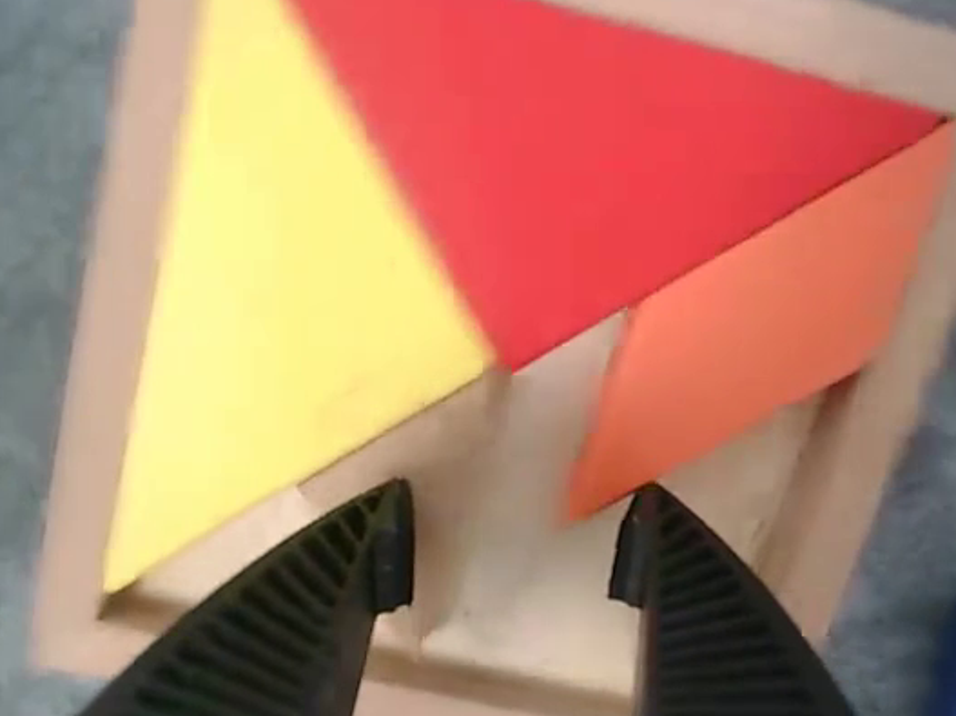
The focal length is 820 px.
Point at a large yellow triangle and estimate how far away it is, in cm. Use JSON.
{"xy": [311, 325], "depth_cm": 13.4}
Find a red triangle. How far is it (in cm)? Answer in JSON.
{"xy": [575, 156], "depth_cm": 12.3}
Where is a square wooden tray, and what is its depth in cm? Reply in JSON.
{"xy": [499, 691], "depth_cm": 13.9}
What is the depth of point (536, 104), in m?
0.121
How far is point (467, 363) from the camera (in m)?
0.133
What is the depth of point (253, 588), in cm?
9.8
